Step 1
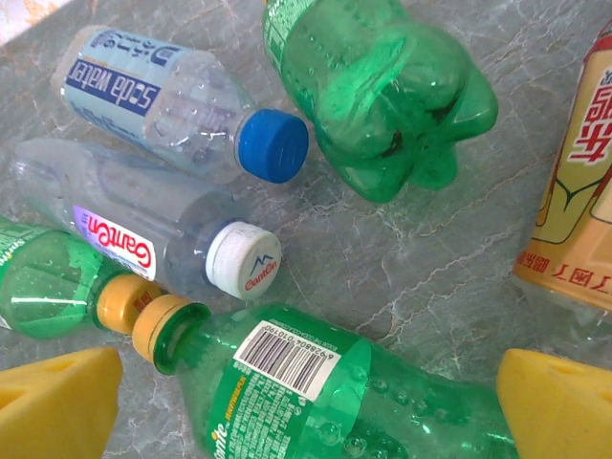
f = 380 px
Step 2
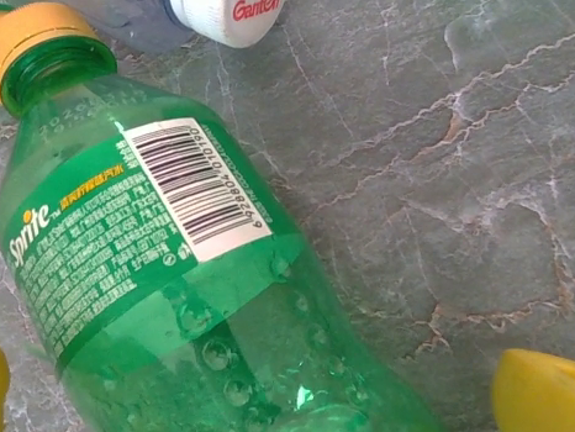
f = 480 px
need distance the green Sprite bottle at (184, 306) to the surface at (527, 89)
About 104 mm
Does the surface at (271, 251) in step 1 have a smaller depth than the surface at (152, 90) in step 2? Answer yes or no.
No
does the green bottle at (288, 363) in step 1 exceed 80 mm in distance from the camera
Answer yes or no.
Yes
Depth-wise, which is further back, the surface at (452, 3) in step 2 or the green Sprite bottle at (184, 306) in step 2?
The surface at (452, 3) in step 2
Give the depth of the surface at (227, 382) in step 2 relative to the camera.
About 81 mm
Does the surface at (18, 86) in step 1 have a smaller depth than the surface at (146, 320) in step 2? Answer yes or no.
No
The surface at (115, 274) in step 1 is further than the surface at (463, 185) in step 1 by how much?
About 28 mm
